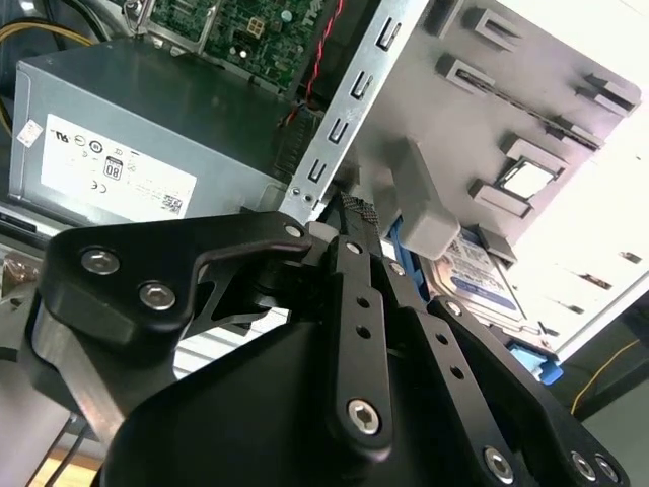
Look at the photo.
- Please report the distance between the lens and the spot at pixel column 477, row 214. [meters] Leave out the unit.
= 0.385
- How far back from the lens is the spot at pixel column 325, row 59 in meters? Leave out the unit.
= 0.178
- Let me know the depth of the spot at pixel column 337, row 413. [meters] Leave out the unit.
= 0.061
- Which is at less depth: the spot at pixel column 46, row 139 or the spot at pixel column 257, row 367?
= spot at pixel column 257, row 367
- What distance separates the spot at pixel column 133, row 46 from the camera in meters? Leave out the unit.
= 0.265
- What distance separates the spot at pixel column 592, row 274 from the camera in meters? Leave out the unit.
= 0.428
